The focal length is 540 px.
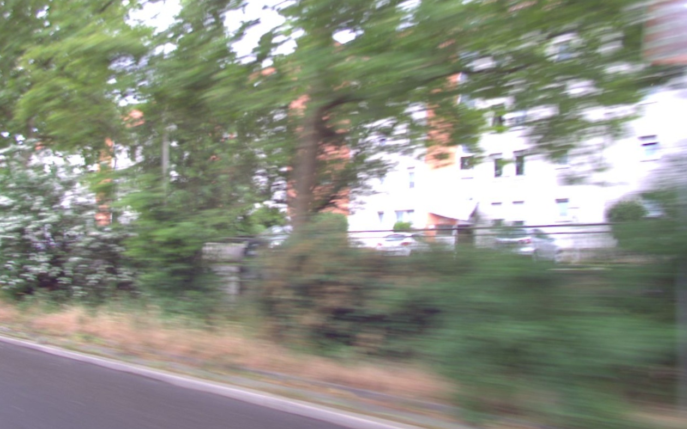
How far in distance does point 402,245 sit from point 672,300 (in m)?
2.44

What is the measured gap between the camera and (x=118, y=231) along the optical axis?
1041cm

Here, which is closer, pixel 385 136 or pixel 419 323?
pixel 419 323

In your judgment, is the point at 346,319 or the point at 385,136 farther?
the point at 385,136

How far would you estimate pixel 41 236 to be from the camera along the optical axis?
36.6ft

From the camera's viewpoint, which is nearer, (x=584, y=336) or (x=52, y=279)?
(x=584, y=336)

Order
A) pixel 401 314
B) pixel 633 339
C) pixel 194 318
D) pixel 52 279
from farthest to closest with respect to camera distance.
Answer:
1. pixel 52 279
2. pixel 194 318
3. pixel 401 314
4. pixel 633 339

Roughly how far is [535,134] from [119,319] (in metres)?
6.43

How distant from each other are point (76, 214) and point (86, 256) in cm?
109

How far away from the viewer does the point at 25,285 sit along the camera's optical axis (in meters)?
9.86

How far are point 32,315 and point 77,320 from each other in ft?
6.44

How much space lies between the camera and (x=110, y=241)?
9674mm

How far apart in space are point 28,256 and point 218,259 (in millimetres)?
5223

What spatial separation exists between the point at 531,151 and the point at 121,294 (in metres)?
7.40

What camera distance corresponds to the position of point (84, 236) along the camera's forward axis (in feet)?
31.1

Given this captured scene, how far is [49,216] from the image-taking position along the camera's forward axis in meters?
9.59

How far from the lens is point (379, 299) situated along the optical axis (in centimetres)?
580

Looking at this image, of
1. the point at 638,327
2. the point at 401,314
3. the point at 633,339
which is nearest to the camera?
the point at 633,339

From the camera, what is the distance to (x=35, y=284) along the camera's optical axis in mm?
9962

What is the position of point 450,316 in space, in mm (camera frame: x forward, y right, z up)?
(5920, 1116, -1054)

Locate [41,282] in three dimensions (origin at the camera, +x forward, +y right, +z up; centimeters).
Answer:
(1036, -615, -133)

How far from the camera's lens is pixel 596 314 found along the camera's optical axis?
486 cm

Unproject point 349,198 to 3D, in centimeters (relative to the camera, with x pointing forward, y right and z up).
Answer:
(1433, 14, 39)
